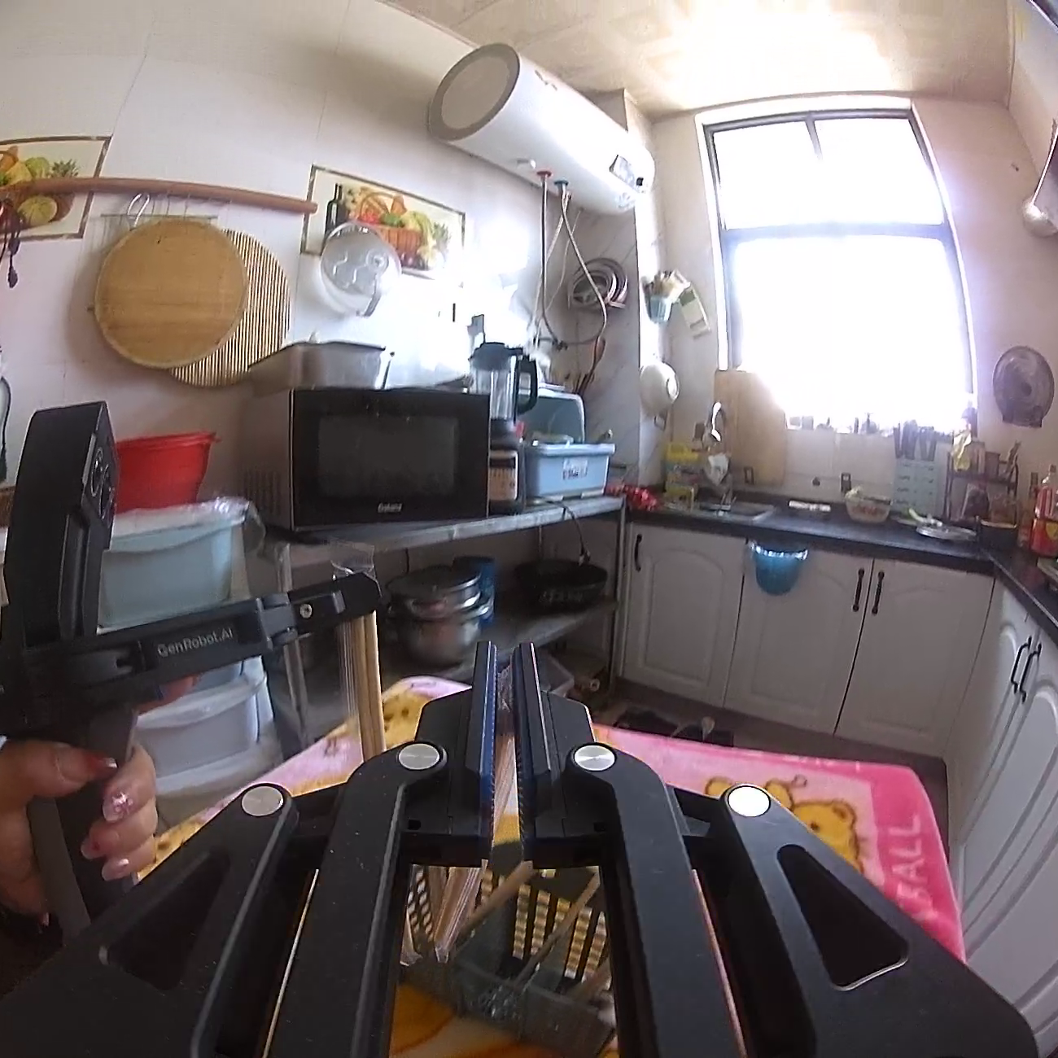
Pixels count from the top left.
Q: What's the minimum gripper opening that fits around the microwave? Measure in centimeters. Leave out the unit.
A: 24.8
